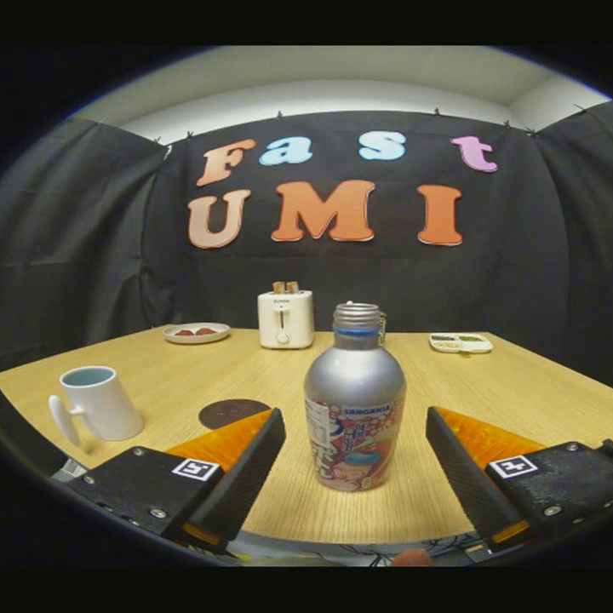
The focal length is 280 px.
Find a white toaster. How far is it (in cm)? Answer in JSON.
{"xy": [284, 318], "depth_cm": 70.0}
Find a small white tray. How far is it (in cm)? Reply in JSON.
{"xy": [461, 342], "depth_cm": 69.3}
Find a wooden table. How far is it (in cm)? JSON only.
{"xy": [543, 392], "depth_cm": 35.8}
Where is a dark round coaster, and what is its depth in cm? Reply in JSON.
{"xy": [229, 413], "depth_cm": 33.9}
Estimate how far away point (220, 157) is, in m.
0.955
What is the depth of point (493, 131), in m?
0.791
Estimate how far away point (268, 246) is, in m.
0.983
